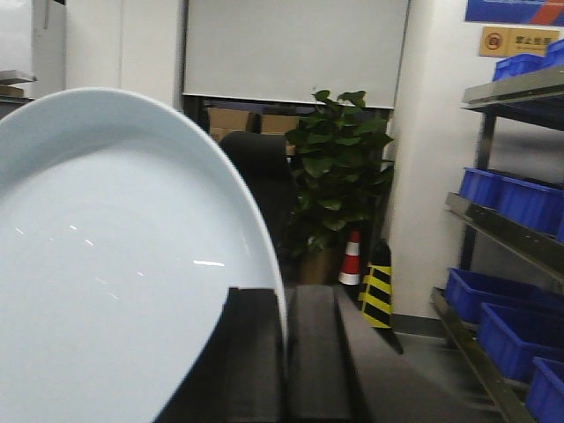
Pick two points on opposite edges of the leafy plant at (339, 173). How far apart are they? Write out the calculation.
Real size ≈ 103.3 cm
Edges: (339, 96), (339, 245)
Size in pixels = 245 - 96 = 149 px
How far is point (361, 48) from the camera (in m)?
3.035
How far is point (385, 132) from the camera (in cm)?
284.0
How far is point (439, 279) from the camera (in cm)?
241.1
